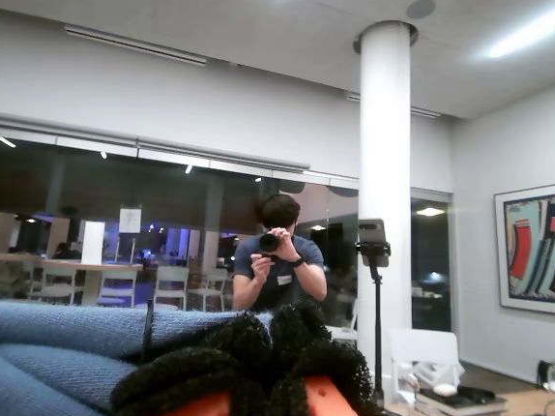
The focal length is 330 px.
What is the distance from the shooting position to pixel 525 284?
3755mm

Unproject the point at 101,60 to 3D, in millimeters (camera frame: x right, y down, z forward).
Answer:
(-1742, -1459, 3085)

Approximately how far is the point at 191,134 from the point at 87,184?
1169mm

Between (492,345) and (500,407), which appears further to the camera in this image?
(492,345)

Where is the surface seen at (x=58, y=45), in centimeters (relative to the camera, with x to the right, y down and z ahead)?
(-209.1, -155.0, 293.9)

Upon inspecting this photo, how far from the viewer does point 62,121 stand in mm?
2898

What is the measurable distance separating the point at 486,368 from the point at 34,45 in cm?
587.4

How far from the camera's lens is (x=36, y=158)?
3014 mm

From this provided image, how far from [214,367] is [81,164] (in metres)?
3.691

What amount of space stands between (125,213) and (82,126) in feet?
3.073

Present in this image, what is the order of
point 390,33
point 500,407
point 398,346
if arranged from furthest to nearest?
point 390,33 > point 398,346 > point 500,407

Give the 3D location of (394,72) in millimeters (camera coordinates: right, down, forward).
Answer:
(1006, -1172, 2919)

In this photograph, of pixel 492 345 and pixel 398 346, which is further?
pixel 492 345

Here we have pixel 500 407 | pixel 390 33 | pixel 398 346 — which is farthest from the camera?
pixel 390 33

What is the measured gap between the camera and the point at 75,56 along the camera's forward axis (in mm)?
2993

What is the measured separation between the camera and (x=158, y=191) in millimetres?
3443

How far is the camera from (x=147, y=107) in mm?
3220

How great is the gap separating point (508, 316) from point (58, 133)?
5.083 m

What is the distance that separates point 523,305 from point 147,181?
422.1 cm

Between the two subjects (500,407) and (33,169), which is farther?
(33,169)

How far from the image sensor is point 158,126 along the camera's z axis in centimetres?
324.7

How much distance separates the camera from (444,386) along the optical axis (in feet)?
3.734

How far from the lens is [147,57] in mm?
3268
